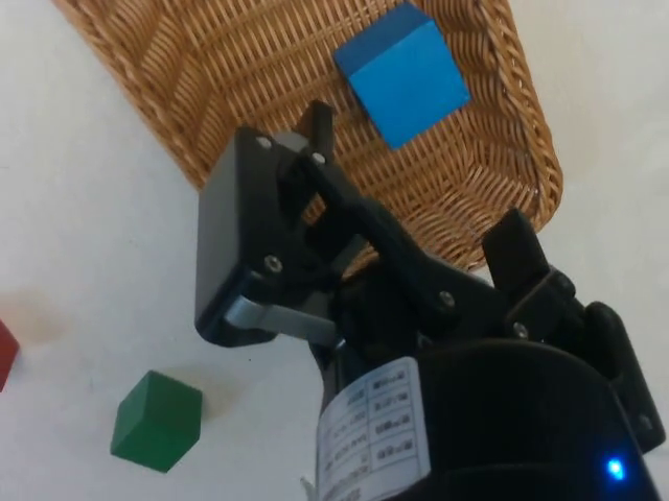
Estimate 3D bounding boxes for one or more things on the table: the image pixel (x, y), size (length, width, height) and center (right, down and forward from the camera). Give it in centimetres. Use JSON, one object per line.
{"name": "green cube", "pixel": [158, 422], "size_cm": [5.2, 4.9, 5.0], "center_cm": [-14.0, 13.3, 50.4]}

